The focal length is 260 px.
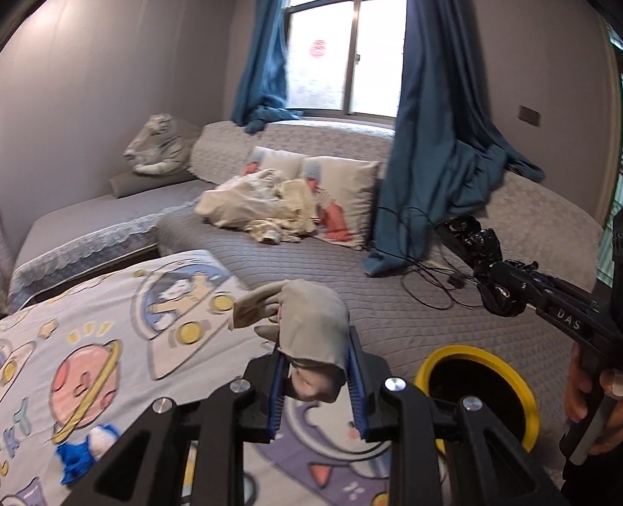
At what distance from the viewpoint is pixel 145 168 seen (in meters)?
1.630

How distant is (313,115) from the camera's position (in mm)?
1768

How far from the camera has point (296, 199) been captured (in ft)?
3.605

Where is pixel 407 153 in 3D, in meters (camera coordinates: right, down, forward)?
(0.394, -0.419, 0.971)

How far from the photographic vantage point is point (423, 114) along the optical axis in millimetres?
940

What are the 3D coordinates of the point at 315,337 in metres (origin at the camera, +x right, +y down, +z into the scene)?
(0.001, 0.032, 0.093)

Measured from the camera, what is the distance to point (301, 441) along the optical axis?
0.235 meters

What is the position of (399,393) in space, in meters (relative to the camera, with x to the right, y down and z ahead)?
(0.026, 0.041, 0.065)

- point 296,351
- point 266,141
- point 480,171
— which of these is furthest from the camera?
point 266,141

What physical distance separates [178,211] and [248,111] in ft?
3.108

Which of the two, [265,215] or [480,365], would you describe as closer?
[480,365]

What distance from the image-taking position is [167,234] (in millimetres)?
1118

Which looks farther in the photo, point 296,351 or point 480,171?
point 480,171

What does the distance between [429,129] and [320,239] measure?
68.4 centimetres

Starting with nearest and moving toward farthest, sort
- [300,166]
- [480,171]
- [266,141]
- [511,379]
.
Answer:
[511,379]
[480,171]
[300,166]
[266,141]

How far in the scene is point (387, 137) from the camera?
1111 millimetres

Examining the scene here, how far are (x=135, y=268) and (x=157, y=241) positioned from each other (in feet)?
2.748

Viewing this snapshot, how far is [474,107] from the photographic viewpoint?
0.889 metres

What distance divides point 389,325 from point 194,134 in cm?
218.5

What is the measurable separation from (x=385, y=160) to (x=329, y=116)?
2.809 ft

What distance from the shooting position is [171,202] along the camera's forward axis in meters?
1.417

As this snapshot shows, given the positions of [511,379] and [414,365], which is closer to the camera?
[511,379]

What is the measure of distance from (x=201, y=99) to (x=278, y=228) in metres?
1.898
